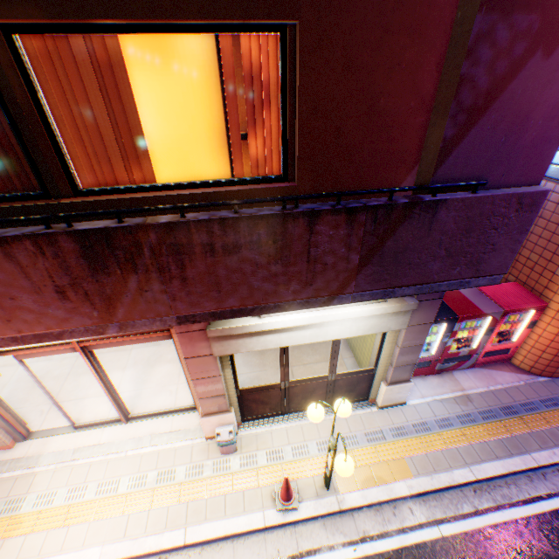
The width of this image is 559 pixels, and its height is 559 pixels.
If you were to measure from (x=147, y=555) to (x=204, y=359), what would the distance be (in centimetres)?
349

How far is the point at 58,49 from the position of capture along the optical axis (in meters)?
2.92

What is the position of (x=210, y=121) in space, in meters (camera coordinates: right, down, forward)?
(-0.93, -2.11, 3.74)

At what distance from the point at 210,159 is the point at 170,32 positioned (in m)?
1.41

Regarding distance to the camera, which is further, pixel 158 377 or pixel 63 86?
pixel 158 377

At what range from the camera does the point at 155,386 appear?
7270 millimetres

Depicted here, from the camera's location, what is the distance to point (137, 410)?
673cm

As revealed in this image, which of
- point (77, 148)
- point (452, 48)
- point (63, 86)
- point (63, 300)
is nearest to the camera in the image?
point (452, 48)

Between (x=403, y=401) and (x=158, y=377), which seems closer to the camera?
(x=403, y=401)

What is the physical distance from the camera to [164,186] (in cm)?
363

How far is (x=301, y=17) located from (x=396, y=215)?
222 cm

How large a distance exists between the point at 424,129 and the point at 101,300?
4323 millimetres

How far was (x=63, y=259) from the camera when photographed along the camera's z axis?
2.46 meters

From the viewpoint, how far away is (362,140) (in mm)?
3586

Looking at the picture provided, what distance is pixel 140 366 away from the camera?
25.6 ft

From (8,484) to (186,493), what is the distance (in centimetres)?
360

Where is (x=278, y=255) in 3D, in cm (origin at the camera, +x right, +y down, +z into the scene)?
(-1, -24, 279)

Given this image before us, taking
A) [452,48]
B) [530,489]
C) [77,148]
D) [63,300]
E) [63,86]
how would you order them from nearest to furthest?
[452,48], [63,300], [63,86], [77,148], [530,489]

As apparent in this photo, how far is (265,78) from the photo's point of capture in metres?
3.33

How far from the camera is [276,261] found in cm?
283

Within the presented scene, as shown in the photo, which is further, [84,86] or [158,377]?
[158,377]

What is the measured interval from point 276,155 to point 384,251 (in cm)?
203

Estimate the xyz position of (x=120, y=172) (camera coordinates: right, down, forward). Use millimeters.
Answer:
(-2075, -1400, 3658)
